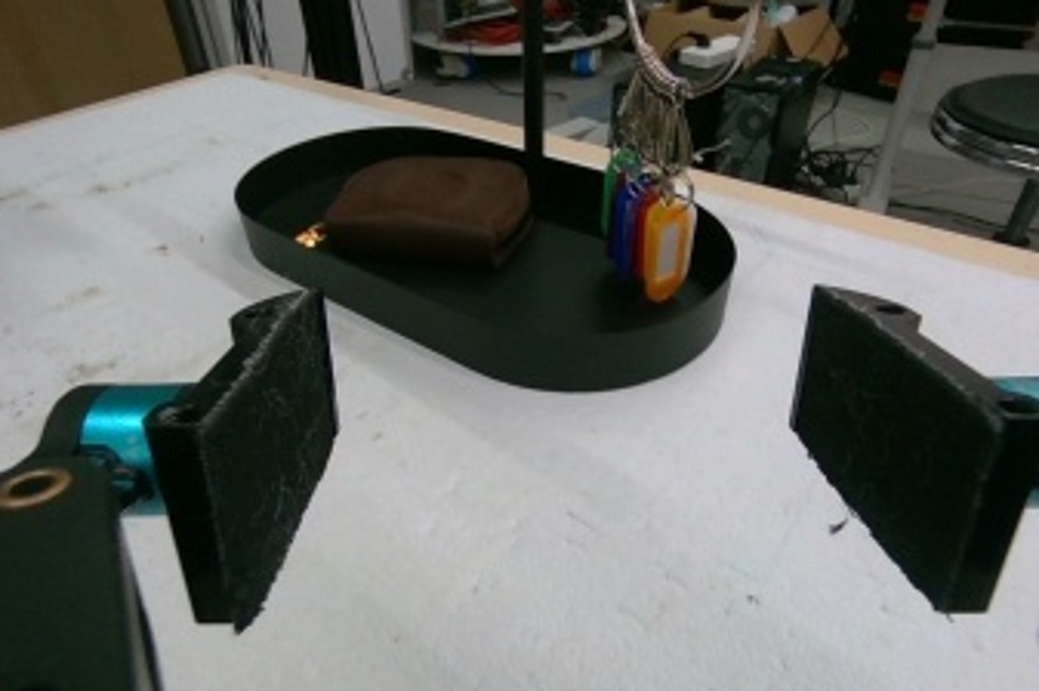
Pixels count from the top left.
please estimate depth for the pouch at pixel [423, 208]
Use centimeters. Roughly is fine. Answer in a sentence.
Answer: The camera is separated from the pouch at pixel [423, 208] by 36 cm.
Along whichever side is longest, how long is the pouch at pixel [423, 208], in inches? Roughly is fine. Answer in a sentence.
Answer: In the real world, the longest dimension of the pouch at pixel [423, 208] is about 4 in.
